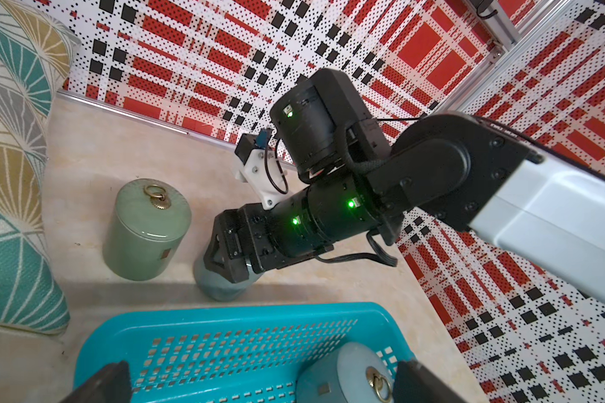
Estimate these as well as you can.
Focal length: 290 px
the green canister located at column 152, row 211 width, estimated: 0.072 m
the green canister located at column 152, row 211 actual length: 0.112 m
